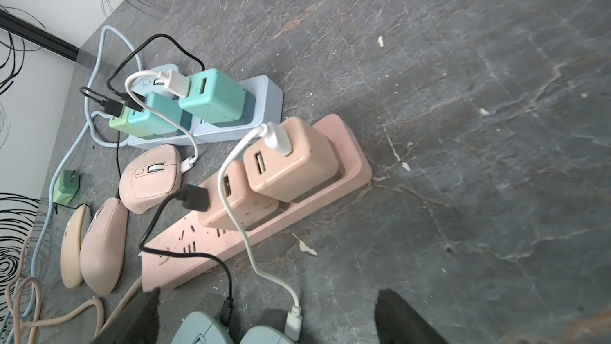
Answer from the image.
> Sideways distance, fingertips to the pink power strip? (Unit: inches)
left by 3.6in
